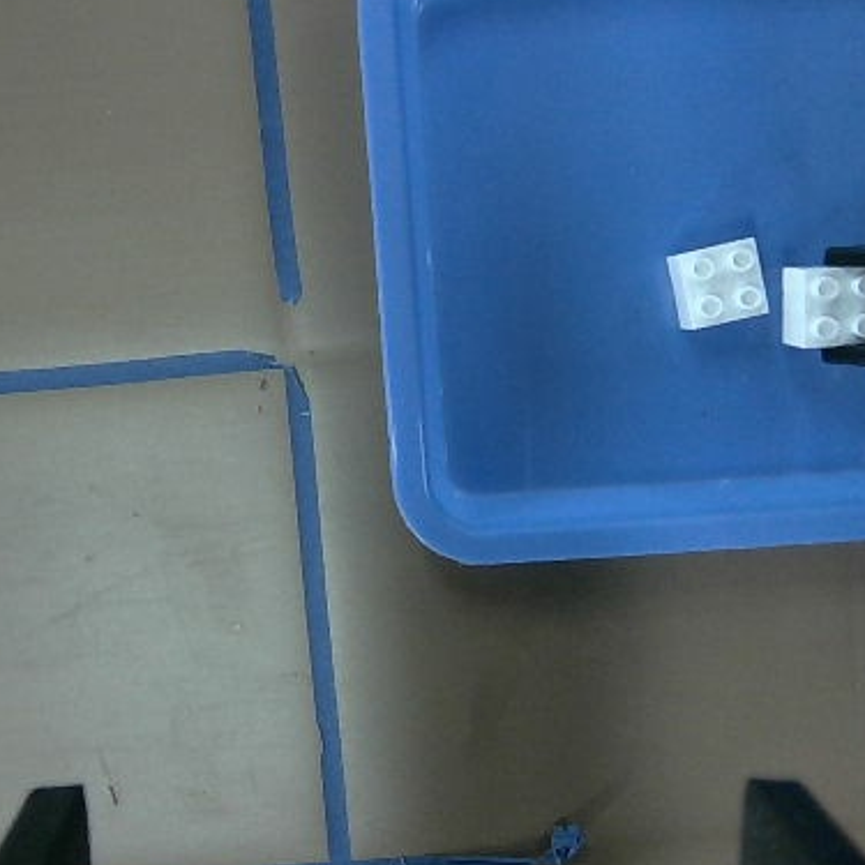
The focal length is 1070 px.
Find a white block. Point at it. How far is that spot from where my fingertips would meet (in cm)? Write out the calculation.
Where the fingertips would meet: pixel (421, 794), depth ≈ 16.0 cm
White block: pixel (718, 289), depth ≈ 44.2 cm
Ahead = object depth − fingertip depth = 44.2 − 16.0 = 28.2 cm
Right of the fingertips ≈ 14.5 cm
Down from the fingertips ≈ -10.7 cm
Total distance = √(ahead² + right² + down²) = √(28.2² + 14.5² + (-10.7)²) = 33.5 cm
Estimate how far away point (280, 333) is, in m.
0.472
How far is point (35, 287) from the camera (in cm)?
47.5
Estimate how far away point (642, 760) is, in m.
0.483
